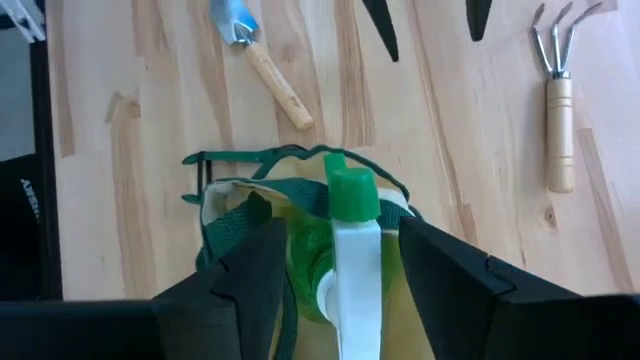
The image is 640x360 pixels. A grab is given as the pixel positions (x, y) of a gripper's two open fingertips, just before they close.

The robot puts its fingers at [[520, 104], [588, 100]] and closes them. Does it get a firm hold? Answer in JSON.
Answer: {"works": true}

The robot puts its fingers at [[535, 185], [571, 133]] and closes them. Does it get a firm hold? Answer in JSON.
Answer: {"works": false, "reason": "slips"}

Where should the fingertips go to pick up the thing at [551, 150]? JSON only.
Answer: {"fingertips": [[530, 117], [577, 121]]}

